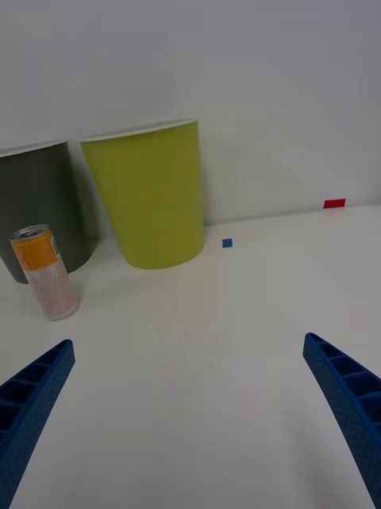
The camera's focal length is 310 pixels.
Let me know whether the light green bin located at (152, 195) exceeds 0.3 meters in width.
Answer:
Nope.
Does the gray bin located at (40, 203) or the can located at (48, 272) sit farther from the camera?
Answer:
The gray bin.
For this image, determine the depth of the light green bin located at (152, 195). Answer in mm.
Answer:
481 millimeters.
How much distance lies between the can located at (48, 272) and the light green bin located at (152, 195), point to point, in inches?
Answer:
7.4 inches.
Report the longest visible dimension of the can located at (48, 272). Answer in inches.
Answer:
5.5 inches.
